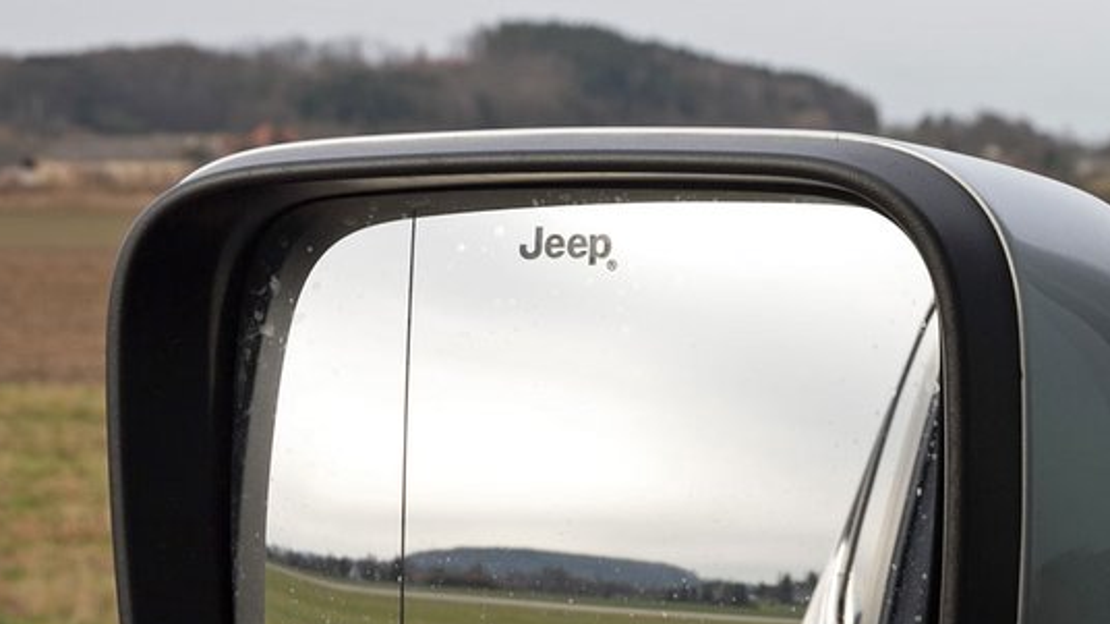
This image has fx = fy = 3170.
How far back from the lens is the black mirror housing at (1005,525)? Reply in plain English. The camera sees the black mirror housing at (1005,525) at a depth of 27.5 in.
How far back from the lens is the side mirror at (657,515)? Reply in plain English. The camera sees the side mirror at (657,515) at a depth of 29.6 in.
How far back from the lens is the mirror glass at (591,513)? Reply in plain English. The camera sees the mirror glass at (591,513) at a depth of 29.8 in.
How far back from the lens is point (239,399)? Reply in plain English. The camera sees point (239,399) at a depth of 32.0 in.
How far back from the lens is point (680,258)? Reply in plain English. The camera sees point (680,258) at a depth of 29.9 in.
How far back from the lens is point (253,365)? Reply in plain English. The camera sees point (253,365) at a depth of 32.2 in.
